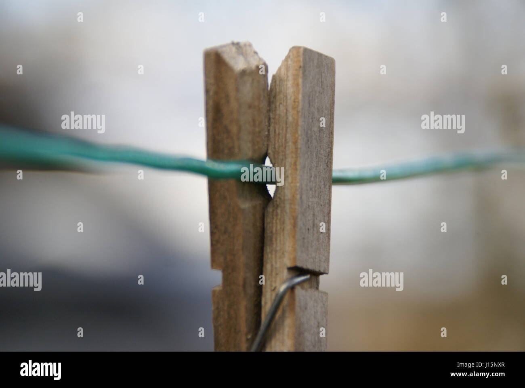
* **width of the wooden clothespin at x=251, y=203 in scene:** 1.6 centimetres
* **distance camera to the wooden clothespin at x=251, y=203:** 10.7 centimetres
